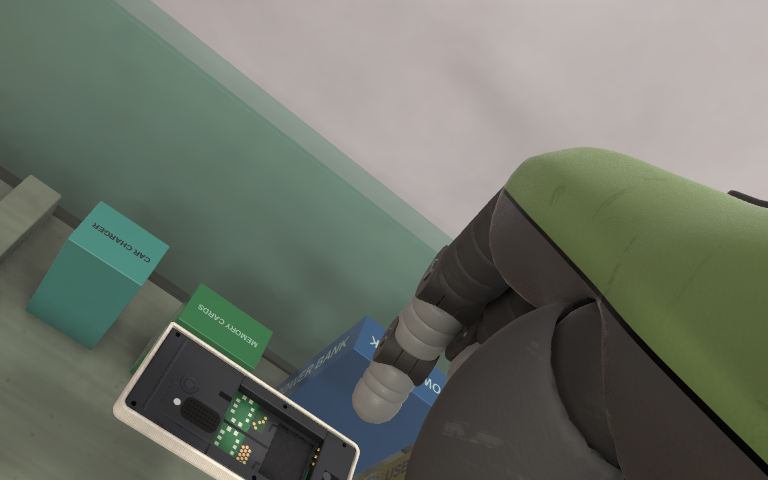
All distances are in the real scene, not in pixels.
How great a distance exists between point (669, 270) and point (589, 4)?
422 mm

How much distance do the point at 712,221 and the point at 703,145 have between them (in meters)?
0.461

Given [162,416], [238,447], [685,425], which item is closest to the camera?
[685,425]

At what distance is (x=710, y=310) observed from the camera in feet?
0.228

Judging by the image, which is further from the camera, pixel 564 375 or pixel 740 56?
pixel 740 56

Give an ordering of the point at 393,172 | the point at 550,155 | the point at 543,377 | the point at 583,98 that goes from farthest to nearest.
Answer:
the point at 393,172 > the point at 583,98 > the point at 550,155 > the point at 543,377

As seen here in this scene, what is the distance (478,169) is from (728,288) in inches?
19.30

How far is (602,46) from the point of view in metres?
0.471

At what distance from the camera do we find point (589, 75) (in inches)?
19.11

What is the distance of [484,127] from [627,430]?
47.0 centimetres

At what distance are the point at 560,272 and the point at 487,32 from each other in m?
0.413

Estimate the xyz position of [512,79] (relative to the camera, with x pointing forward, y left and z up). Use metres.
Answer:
(0.501, -0.092, 0.114)

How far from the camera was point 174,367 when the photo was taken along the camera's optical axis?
0.334 m

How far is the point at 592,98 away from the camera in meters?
0.495

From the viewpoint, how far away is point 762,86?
46.2 centimetres

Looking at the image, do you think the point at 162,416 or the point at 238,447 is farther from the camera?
the point at 238,447

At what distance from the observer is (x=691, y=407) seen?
0.215ft

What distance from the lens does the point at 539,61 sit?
48.8 centimetres

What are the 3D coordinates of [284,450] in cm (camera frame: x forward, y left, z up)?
(35.3, 5.0, -10.6)

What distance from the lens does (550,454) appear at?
8.6 cm

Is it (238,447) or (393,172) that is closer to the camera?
(238,447)

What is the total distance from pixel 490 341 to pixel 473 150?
18.02 inches

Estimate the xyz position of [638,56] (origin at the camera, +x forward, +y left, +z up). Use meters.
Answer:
(0.469, -0.170, 0.123)
